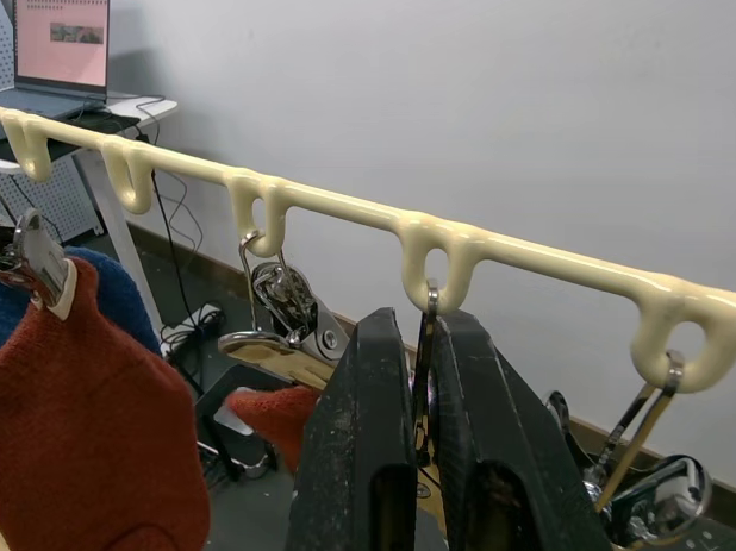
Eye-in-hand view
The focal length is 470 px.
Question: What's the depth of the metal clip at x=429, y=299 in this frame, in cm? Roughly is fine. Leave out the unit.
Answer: 9

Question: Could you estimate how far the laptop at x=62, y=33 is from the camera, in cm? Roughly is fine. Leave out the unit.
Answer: 101

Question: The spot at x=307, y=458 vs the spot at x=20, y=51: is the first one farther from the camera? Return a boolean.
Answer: False

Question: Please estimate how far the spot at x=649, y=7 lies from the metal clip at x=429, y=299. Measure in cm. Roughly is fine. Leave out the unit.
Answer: 71

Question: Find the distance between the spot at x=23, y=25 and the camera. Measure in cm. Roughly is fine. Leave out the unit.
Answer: 104

